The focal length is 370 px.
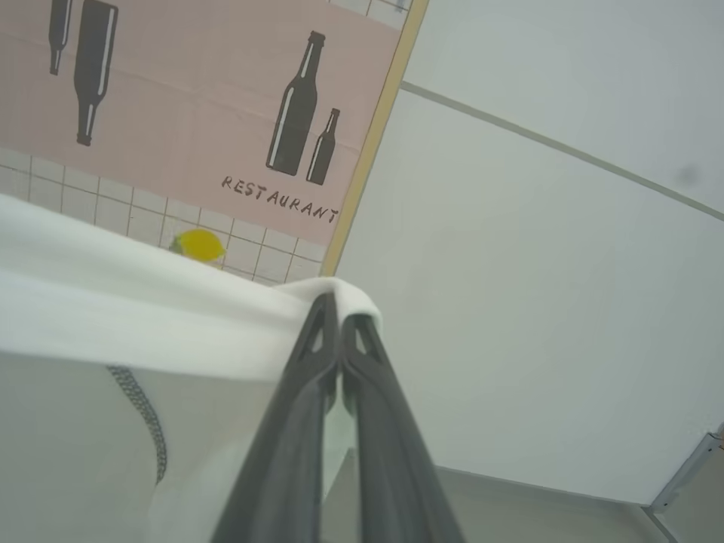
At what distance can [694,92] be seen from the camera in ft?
2.40

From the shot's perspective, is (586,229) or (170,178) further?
(586,229)

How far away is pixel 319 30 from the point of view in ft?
1.56

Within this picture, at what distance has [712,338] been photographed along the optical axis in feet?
3.18

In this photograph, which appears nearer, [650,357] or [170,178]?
[170,178]

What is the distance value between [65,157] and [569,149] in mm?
865

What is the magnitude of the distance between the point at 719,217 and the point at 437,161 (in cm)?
64.1

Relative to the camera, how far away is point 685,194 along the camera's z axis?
0.81 metres

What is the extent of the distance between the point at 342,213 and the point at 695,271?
0.86m

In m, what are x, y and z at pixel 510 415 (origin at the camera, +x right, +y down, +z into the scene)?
(0.376, 0.366, 0.978)

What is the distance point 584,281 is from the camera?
868mm

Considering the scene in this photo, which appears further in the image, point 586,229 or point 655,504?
point 655,504

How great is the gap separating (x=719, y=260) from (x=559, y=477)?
2.231ft

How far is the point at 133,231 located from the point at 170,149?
0.14 meters

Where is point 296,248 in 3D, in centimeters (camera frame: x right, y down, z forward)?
(-10.0, -3.5, 57.0)

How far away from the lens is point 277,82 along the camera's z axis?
489 mm

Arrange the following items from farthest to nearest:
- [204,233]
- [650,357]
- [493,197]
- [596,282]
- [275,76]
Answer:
[650,357]
[596,282]
[493,197]
[204,233]
[275,76]

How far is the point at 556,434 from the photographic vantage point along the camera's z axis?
102.0 cm

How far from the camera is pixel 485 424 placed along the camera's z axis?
979 mm

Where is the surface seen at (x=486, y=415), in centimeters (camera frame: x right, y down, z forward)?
(31.1, 36.2, 96.9)

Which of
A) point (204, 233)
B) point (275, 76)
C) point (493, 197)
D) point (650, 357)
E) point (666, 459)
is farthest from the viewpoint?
point (666, 459)

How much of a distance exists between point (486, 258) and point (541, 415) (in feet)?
1.56

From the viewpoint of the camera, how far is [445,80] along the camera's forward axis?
26.23 inches
